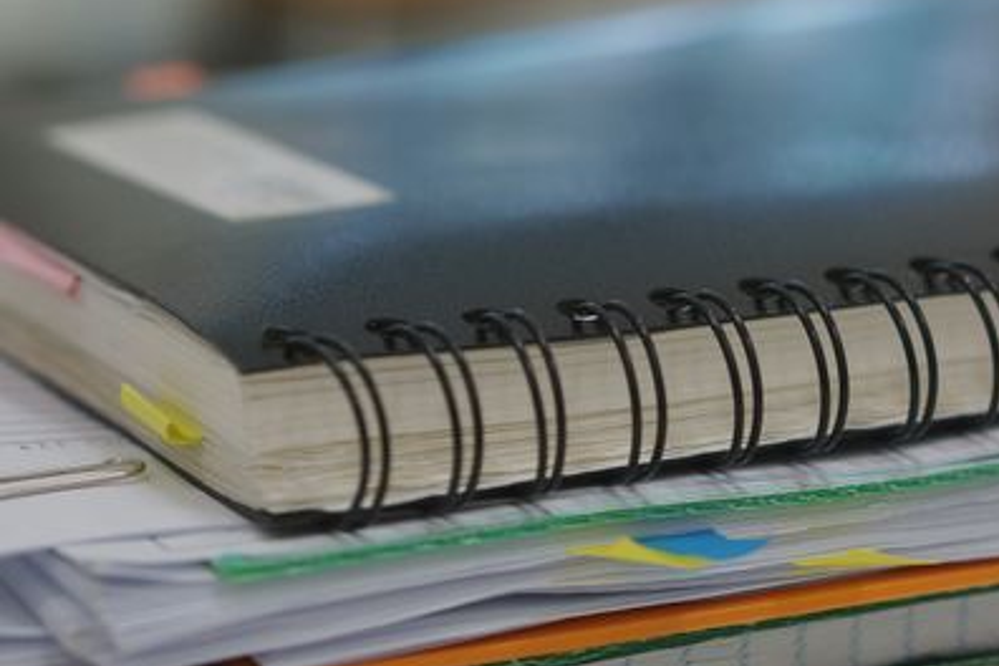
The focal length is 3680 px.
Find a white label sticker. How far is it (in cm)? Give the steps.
Location: (213, 165)
Opposite edges: (51, 129), (387, 200)
Span in the image = √((387 − 51)² + (200 − 129)²) = 343 px
Real span ≈ 5.2 cm
Distance = focal length × real span / span in the image = 3680 × 5.2 / 343 = 55.8 cm
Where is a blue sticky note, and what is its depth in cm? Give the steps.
Location: (702, 543)
Opposite edges: (636, 538), (763, 546)
Span in the image = √((763 − 636)² + (546 − 538)²) = 127 px
Real span ≈ 1.7 cm
Distance = focal length × real span / span in the image = 3680 × 1.7 / 127 = 49.3 cm
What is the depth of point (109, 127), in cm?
59.3
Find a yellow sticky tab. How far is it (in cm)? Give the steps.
Location: (861, 561)
Opposite edges: (795, 561), (934, 563)
Span in the image = √((934 − 795)² + (563 − 561)²) = 139 px
Real span ≈ 1.9 cm
Distance = focal length × real span / span in the image = 3680 × 1.9 / 139 = 50.3 cm
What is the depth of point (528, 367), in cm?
47.1
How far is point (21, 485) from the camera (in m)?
0.479
